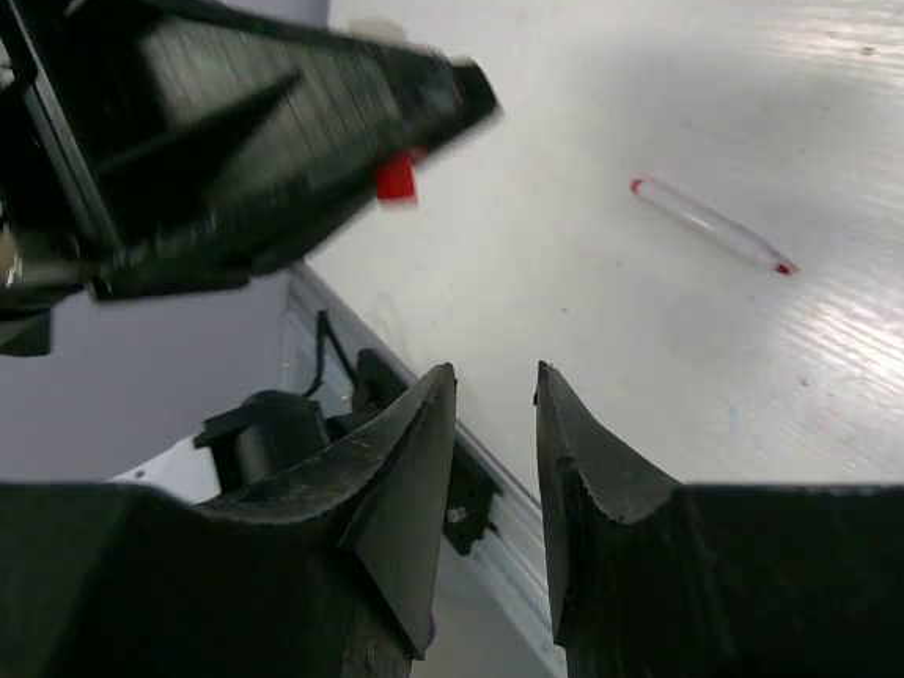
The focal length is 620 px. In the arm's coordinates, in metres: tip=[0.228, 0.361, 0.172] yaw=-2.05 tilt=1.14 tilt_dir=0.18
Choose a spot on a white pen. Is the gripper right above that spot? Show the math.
White pen: at (734, 236)
Spot straight below the gripper: (826, 332)
Offset right in the picture: about -0.040 m
Offset up in the picture: about 0.038 m
Picture right, in the arm's axes = (cos(yaw), sin(yaw)) = (cos(-2.05), sin(-2.05)) = (-0.461, -0.887)
Picture up, in the arm's axes = (-sin(yaw), cos(yaw)) = (0.887, -0.461)
Move = offset right * picture right + offset up * picture up = -0.040 * (-0.461, -0.887) + 0.038 * (0.887, -0.461) = (0.052, 0.018) m
Target = tip + move = (0.228, 0.361) + (0.052, 0.018) = (0.280, 0.379) m
Distance to move = sqrt(0.052^2 + 0.018^2) = 0.055 m
Lined up (within 0.02 m)? 0.055 >= 0.02, so no
